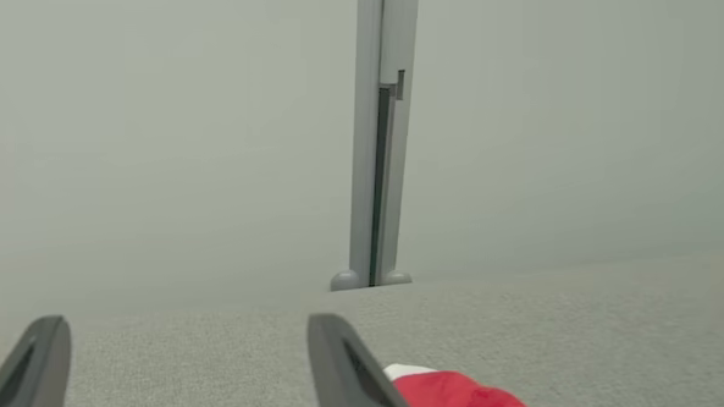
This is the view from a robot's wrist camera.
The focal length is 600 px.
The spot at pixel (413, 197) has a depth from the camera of 85.0 cm.
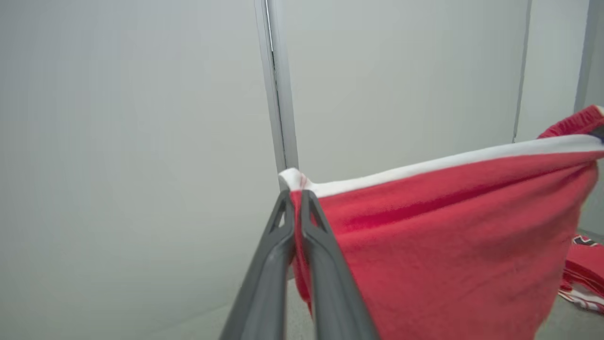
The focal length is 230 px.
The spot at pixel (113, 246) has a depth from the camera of 57.6 cm.
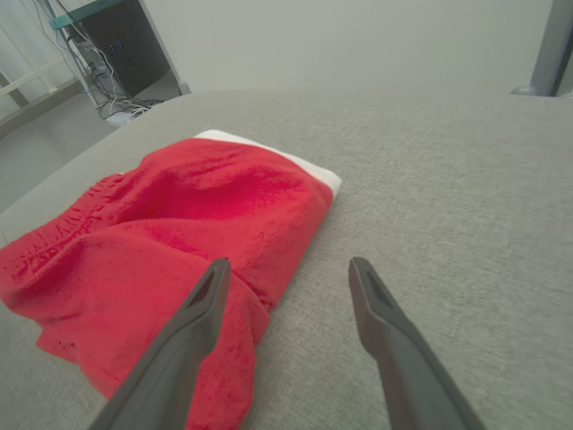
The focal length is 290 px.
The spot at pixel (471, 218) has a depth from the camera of 16.7 cm.
